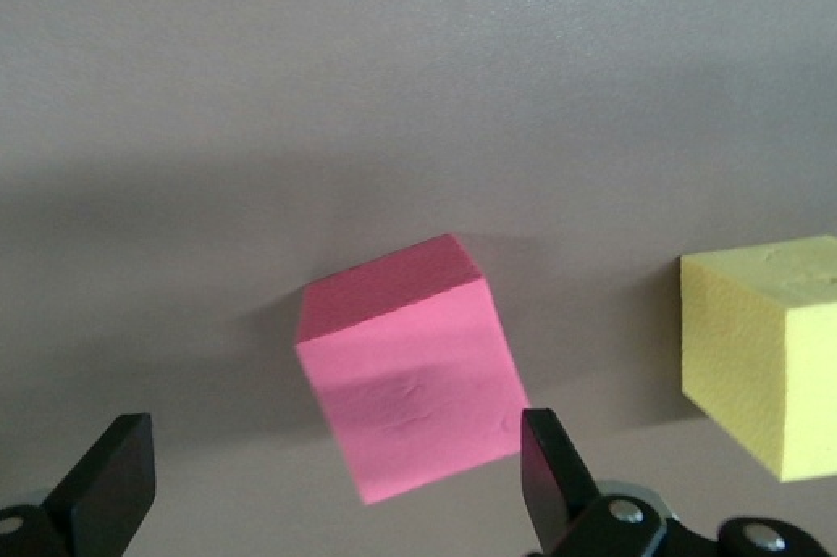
(1) How far do I shift left or right to line up with the yellow block located at (x=795, y=346)? Tell me briefly.
Solution: Roughly 14.3 centimetres to the right.
(2) Tell me whether the yellow block located at (x=795, y=346) is above or below the gripper axis in the wrist view, and how far. Answer in a sentence.
Solution: Shift 0.8 centimetres up to line up.
(3) The yellow block located at (x=795, y=346): how far in front of the fingers, along the direction the hand points? Answer in a sentence.
Solution: I'd say 3.2 centimetres.
